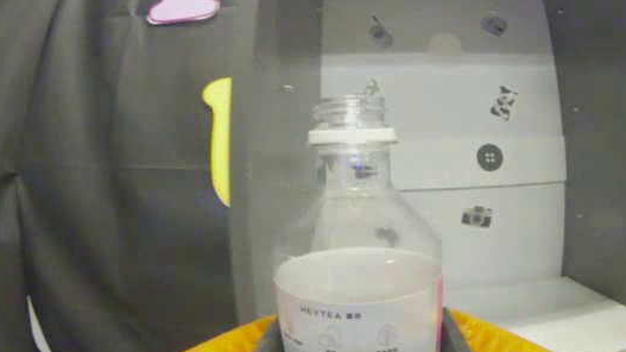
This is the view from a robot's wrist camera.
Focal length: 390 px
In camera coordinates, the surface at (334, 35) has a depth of 512 millimeters.
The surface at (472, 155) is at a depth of 511 millimeters.
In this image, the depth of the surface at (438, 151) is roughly 514 millimeters.
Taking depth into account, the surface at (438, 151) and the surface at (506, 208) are 148 millimeters apart.
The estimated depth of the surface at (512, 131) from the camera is 509 millimeters.
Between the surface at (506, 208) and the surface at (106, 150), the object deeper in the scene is the surface at (106, 150).
